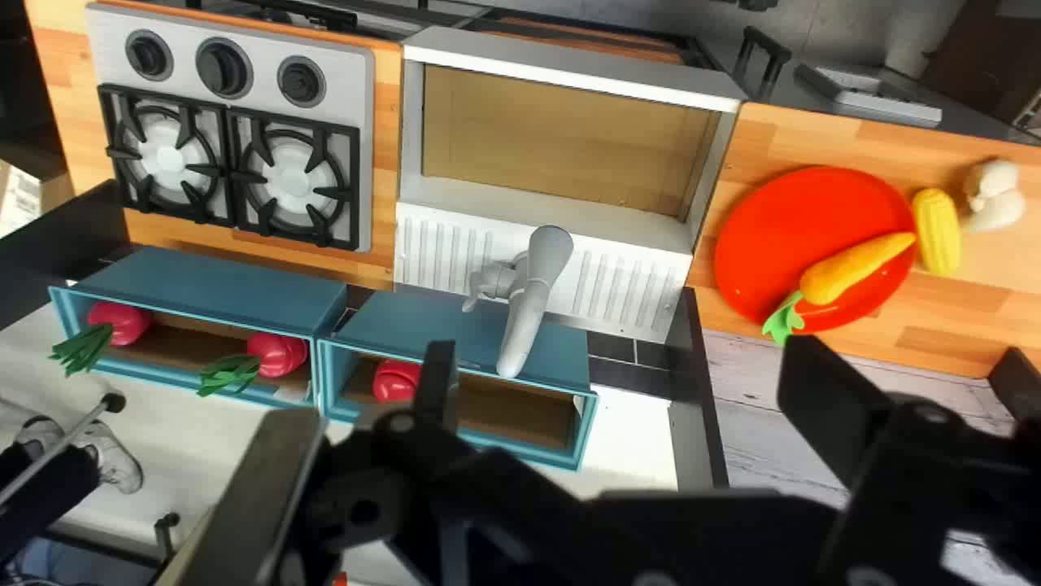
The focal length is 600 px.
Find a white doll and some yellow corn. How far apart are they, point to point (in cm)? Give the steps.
White doll: pixel (996, 198), depth ≈ 55.5 cm
Yellow corn: pixel (938, 232), depth ≈ 56.7 cm
Difference in the image plane ≈ 5.5 cm
Depth difference = 56.7 - 55.5 = 1.2 cm
Distance = sqrt(difference in the image plane^2 + depth difference^2) = sqrt(5.5^2 + 1.2^2) = 5.6 cm
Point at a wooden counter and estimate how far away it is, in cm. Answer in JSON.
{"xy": [976, 302], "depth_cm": 62.2}
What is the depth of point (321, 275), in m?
0.769
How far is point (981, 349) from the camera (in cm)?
64.8
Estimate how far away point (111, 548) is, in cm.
248.6
